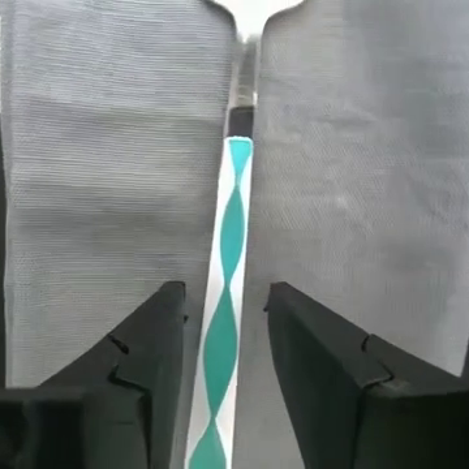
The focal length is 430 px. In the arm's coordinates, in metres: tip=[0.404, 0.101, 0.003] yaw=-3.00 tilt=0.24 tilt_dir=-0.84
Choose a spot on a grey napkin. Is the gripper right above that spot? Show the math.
Grey napkin: at (93, 196)
Going straight down, the gripper lands at: (233, 306)
Offset right in the image ≈ -0.033 m
Offset up in the image ≈ 0.028 m
Image right, in the arm's axes = (cos(yaw), sin(yaw)) = (cos(-3.00), sin(-3.00)) = (-0.990, -0.141)
Image up, in the arm's axes = (-sin(yaw), cos(yaw)) = (0.141, -0.990)
Move = offset right × image right + offset up × image up = -0.033 × (-0.990, -0.141) + 0.028 × (0.141, -0.990) = (0.037, -0.023) m
Goal = tip + move = (0.404, 0.101) + (0.037, -0.023) = (0.441, 0.078) m
Distance to move = √(0.037² + (-0.023)²) = 0.044 m
Lined up (within 0.02 m)? 0.044 ≥ 0.02, so no
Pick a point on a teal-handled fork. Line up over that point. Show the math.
Teal-handled fork: at (228, 261)
Going straight down, the gripper lands at: (233, 306)
Offset right in the image ≈ -0.001 m
Offset up in the image ≈ 0.012 m
Image right, in the arm's axes = (cos(yaw), sin(yaw)) = (cos(-3.00), sin(-3.00)) = (-0.990, -0.141)
Image up, in the arm's axes = (-sin(yaw), cos(yaw)) = (0.141, -0.990)
Move = offset right × image right + offset up × image up = -0.001 × (-0.990, -0.141) + 0.012 × (0.141, -0.990) = (0.003, -0.012) m
Goal = tip + move = (0.404, 0.101) + (0.003, -0.012) = (0.407, 0.089) m
Distance to move = √(0.003² + (-0.012)²) = 0.012 m
Lined up before moving (within 0.02 m)? 0.012 < 0.02, so yes
